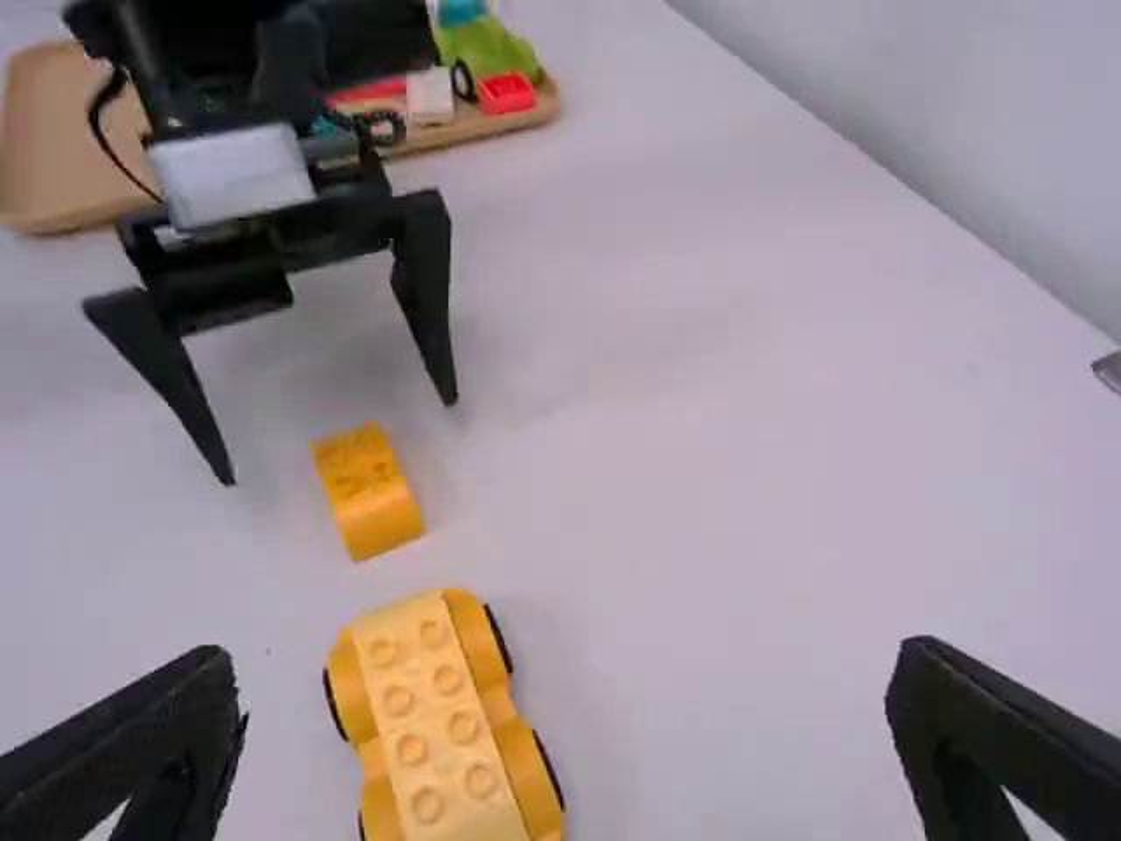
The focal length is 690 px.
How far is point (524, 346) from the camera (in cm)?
36.0
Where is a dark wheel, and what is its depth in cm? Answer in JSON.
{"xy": [493, 621], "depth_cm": 24.5}
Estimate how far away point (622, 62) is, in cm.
56.0
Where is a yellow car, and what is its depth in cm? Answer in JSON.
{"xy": [458, 770], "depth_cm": 19.8}
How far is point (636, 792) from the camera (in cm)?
23.1
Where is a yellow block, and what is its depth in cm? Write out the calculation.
Location: (375, 507)
Edge pixels: (342, 433), (391, 547)
Span in pixels = sqrt((391 - 342)**2 + (547 - 433)**2) = 124 px
True span ~ 5.4 cm
Depth = focal length * true span / span in pixels = 690 * 5.4 / 124 = 30.0 cm
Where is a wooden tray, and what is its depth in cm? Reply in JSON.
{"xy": [60, 184], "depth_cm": 44.4}
